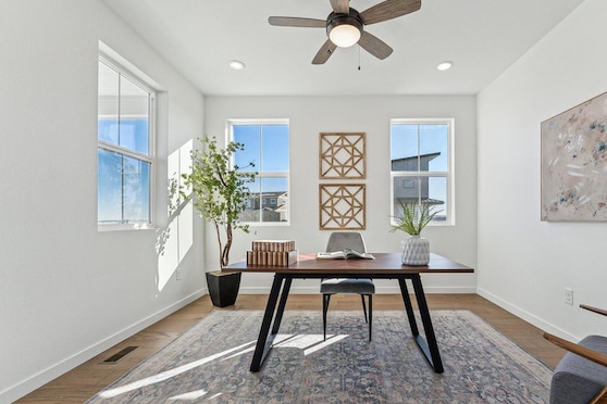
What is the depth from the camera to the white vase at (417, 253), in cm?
193.8
